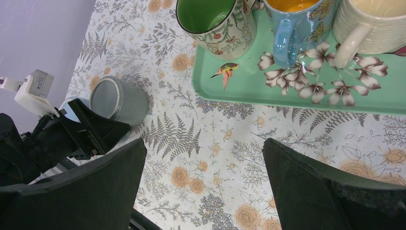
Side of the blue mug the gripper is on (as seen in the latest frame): left
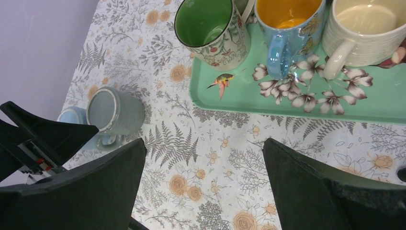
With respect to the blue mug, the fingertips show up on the left side of the frame.
